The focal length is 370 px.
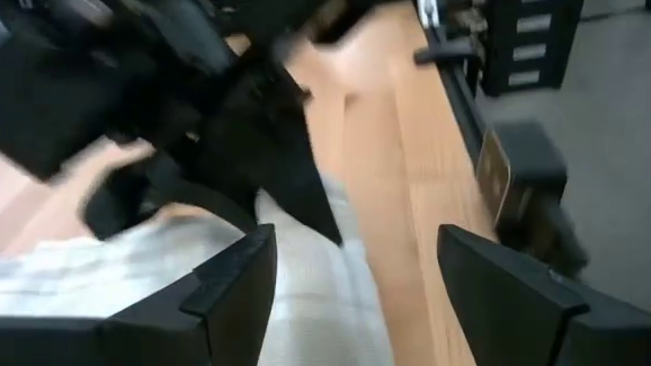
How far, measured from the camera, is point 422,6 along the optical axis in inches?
18.70

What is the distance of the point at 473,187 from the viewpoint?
0.248m

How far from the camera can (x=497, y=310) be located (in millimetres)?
77

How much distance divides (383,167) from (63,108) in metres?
0.209

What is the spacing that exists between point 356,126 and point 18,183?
372 mm

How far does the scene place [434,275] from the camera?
204 mm

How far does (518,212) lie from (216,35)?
6.43 inches

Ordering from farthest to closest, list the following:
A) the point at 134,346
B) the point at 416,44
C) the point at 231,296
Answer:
1. the point at 416,44
2. the point at 231,296
3. the point at 134,346

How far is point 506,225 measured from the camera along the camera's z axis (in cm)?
19.2

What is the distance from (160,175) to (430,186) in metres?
0.174

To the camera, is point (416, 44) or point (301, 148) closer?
point (301, 148)

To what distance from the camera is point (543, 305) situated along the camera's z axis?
0.062m

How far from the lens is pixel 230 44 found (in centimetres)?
14.9

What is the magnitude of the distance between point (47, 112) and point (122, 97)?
2.6 centimetres

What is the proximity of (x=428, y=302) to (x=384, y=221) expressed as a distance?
0.064m

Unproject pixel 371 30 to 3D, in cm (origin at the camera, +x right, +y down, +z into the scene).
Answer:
(6.5, -21.6, 51.8)

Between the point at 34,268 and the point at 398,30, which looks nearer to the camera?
the point at 34,268

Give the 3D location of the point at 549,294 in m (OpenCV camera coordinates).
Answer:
(0.040, 0.020, 0.064)

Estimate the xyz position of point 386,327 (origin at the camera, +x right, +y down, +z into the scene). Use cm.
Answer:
(3.2, 7.4, 18.7)

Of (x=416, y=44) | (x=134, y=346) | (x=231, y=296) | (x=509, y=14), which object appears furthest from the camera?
(x=509, y=14)

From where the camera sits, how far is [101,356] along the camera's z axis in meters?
0.037

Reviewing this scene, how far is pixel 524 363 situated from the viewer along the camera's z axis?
0.225 ft

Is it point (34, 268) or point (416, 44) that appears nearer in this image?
point (34, 268)
